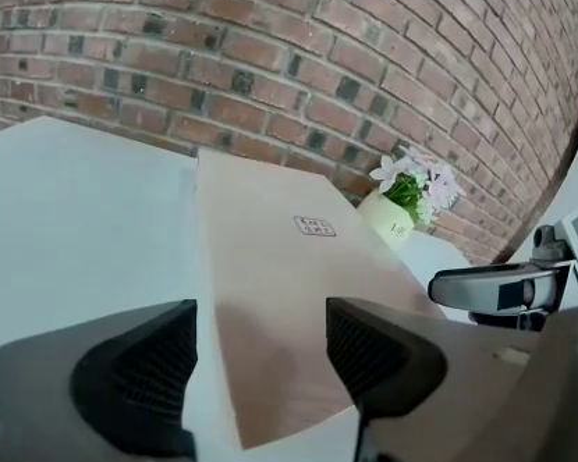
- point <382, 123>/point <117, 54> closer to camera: Point <117, 54>.
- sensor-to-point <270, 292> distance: 4.9 inches.
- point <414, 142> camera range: 16.9 inches.
